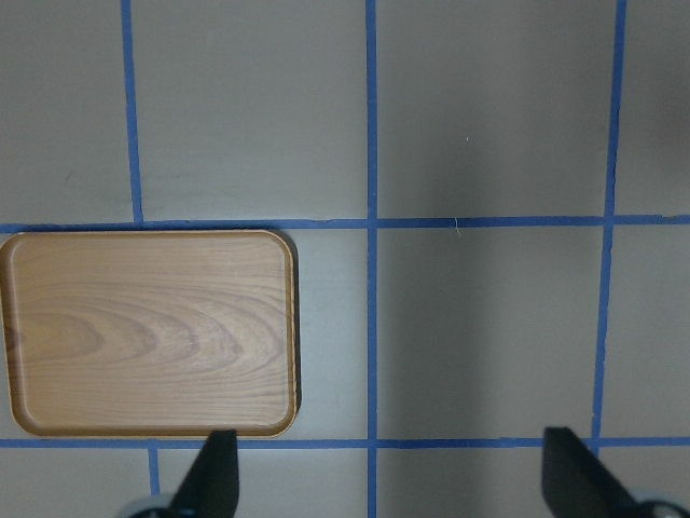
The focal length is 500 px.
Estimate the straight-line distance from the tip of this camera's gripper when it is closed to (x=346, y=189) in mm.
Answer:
377

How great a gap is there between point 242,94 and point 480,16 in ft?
0.814

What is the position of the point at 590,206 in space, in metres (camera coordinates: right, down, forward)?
(0.247, -0.053, 0.512)

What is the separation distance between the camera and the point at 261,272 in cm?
52.4

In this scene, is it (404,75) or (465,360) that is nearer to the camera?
(404,75)

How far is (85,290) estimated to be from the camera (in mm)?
528

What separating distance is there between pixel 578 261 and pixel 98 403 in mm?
536

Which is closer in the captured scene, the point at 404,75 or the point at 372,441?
the point at 404,75

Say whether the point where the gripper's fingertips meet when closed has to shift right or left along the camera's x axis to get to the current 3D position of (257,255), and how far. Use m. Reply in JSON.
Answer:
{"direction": "left", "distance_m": 0.109}

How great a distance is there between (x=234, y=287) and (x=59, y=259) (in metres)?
0.186

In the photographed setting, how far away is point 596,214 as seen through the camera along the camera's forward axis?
1.682ft

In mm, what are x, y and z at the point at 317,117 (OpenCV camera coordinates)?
(-33, -143, 505)

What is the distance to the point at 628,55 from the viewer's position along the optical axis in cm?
49.3

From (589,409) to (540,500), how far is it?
116 mm

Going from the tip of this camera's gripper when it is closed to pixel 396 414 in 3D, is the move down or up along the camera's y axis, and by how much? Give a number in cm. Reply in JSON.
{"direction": "down", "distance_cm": 11.2}

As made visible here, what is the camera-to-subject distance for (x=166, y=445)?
551 millimetres

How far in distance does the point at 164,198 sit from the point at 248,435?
270mm

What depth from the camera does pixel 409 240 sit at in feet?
1.704

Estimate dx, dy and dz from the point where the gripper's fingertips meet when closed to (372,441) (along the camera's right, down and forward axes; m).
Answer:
(0.013, 0.143, 0.387)

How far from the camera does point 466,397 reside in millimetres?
540

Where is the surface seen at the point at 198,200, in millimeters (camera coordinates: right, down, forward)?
(-156, -60, 517)

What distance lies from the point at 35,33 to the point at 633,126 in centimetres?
60.9

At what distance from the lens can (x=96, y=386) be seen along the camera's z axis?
54.1 centimetres

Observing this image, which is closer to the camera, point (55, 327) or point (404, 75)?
point (404, 75)

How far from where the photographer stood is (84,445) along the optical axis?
55.2cm
